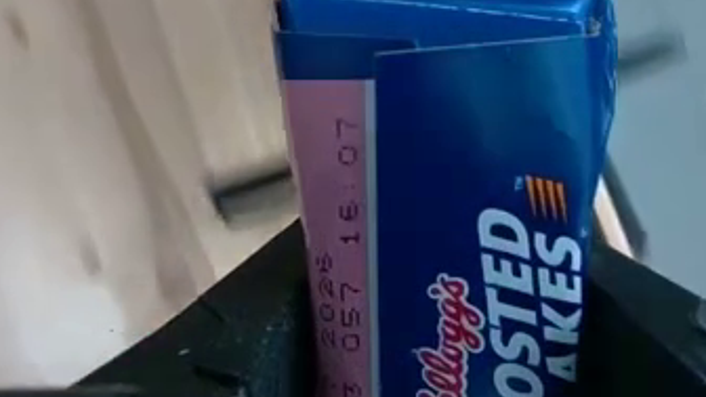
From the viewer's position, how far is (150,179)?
0.406 metres

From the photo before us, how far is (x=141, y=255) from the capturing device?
403 mm

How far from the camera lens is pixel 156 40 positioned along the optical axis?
1.352 feet

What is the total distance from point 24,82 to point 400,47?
15.16 inches

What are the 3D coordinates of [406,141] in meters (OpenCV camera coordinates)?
(0.006, -0.006, 0.072)

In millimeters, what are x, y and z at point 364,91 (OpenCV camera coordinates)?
(1, -11, 72)

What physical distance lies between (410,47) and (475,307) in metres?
0.029

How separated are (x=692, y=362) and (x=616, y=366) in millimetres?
13

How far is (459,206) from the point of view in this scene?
0.072 metres

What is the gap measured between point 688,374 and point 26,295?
39.2 centimetres

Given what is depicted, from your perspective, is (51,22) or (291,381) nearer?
(291,381)

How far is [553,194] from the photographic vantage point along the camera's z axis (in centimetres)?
7.2

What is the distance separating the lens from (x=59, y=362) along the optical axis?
391mm

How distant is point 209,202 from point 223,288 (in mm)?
339

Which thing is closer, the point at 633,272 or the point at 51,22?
the point at 633,272

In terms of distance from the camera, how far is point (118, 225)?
15.81 inches

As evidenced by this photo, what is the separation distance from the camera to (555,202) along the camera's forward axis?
72mm

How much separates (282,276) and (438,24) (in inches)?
1.36

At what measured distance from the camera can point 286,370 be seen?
76 mm

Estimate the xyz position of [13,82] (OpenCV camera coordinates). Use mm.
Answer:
(-196, -68, 397)

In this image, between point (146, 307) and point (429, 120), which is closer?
point (429, 120)
